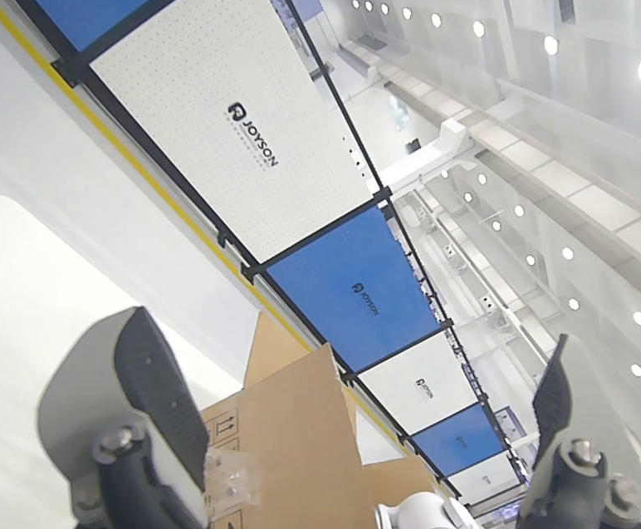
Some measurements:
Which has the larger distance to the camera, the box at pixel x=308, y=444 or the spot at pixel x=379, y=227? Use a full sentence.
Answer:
From the camera's viewpoint, the farther of the box at pixel x=308, y=444 and the spot at pixel x=379, y=227 is the spot at pixel x=379, y=227.
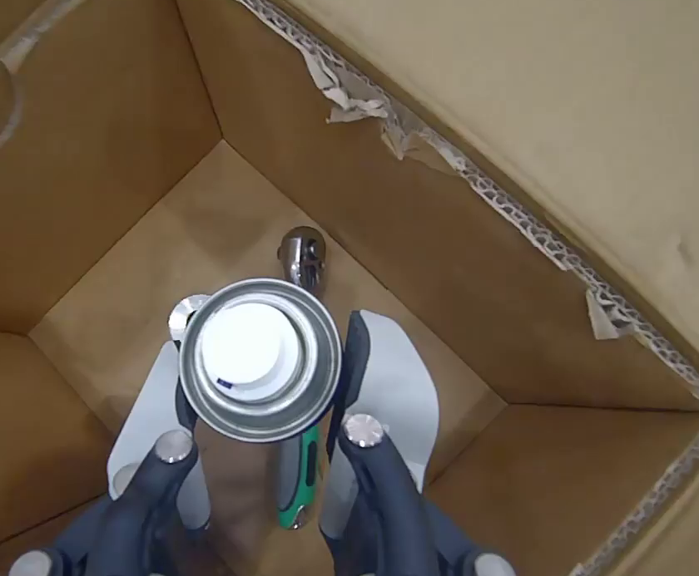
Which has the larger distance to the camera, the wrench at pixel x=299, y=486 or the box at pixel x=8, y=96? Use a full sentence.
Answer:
From the camera's viewpoint, the farther of the wrench at pixel x=299, y=486 and the box at pixel x=8, y=96 is the wrench.
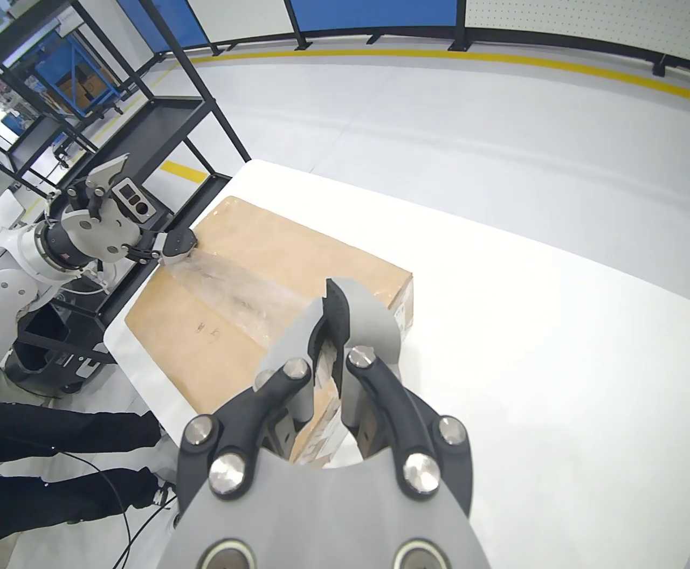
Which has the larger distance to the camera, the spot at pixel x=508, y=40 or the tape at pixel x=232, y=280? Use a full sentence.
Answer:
From the camera's viewpoint, the farther of the spot at pixel x=508, y=40 and the tape at pixel x=232, y=280 is the spot at pixel x=508, y=40.
